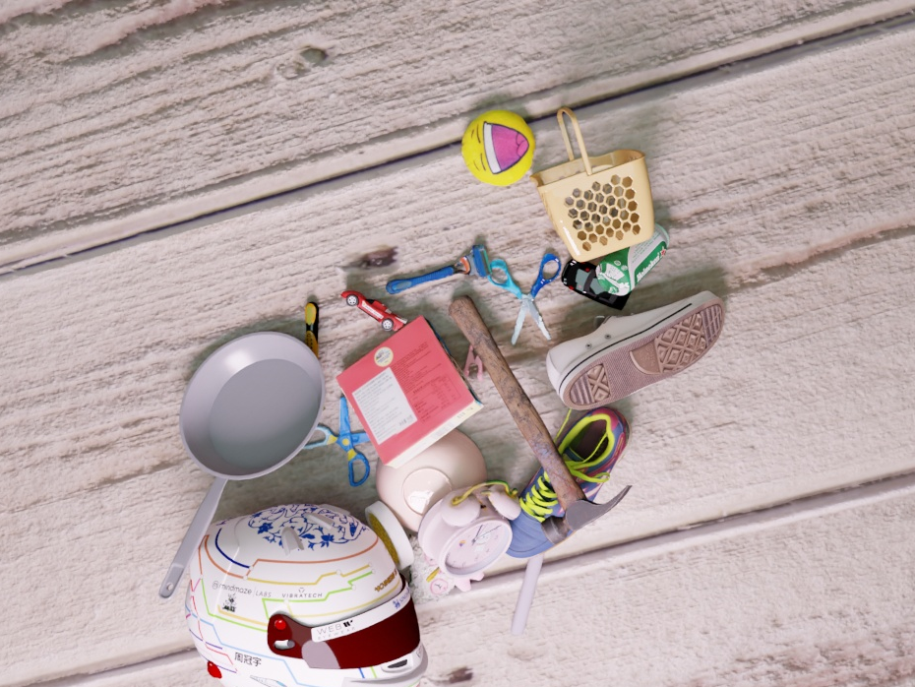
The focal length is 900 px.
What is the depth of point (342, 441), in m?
1.213
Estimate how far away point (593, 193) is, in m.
1.004
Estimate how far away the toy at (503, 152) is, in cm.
113.7
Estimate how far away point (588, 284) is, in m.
1.141
